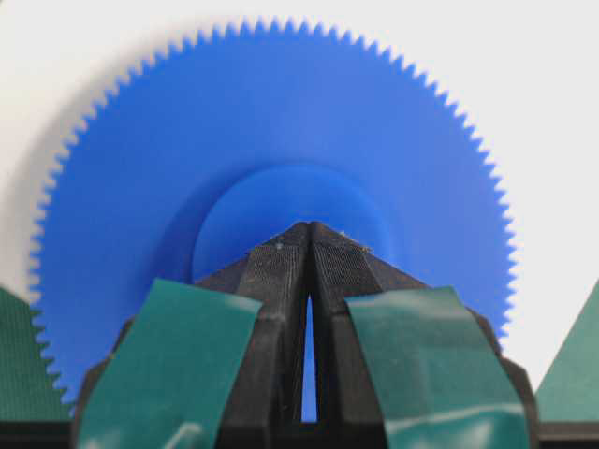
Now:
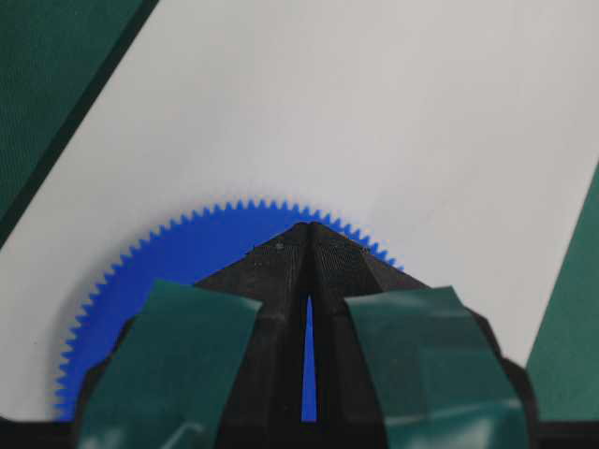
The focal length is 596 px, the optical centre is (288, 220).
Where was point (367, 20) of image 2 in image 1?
out of view
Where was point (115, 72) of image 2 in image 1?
out of view
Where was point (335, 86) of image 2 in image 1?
out of view
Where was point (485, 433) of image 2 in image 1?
on the gripper
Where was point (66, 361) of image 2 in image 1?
[47, 202]
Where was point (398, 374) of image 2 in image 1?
on the gripper
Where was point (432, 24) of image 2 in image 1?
out of view
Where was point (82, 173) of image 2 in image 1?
out of view
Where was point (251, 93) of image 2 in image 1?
out of view
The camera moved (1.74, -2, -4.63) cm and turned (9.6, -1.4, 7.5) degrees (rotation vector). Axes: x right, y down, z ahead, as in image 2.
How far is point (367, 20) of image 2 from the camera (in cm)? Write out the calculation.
Match in image 1: out of view, so can't triangulate
Estimated depth ≈ 28.8 cm
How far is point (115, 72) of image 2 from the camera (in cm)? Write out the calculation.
Match in image 1: out of view, so can't triangulate
Estimated depth ≈ 27.1 cm
